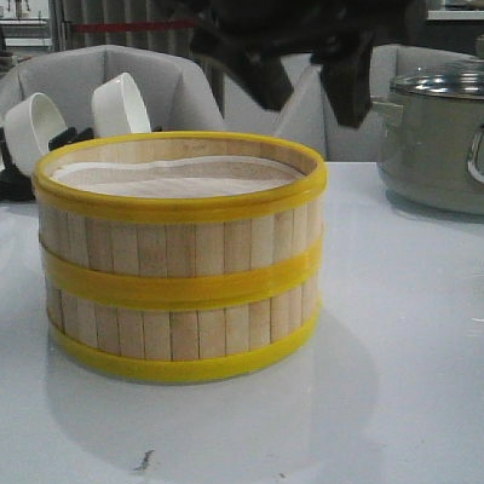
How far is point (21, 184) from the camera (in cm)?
76.4
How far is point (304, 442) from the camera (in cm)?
35.3
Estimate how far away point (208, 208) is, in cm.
35.8
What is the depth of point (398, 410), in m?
0.379
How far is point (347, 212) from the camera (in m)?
0.738
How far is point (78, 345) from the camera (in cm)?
41.5
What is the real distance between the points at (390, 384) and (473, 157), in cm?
34.9
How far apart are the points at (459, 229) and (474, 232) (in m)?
0.018
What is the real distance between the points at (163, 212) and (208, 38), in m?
0.111
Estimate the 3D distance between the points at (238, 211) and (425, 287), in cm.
25.6
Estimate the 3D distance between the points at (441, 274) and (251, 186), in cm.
20.3
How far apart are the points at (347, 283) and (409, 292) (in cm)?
5.5
